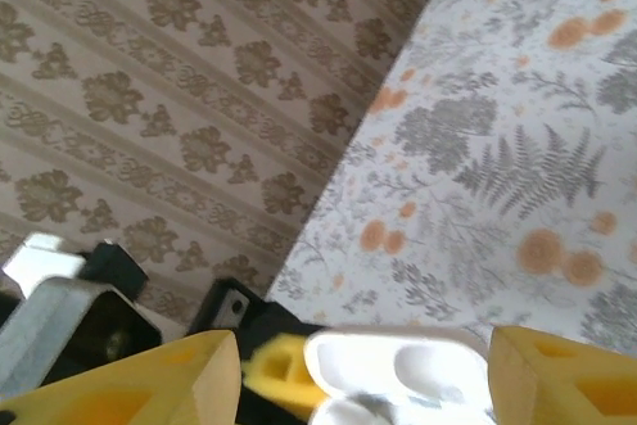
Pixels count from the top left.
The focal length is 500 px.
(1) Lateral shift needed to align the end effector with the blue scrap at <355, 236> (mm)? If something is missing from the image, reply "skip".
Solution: skip
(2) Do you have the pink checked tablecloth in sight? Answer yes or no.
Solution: No
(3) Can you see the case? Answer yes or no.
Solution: Yes
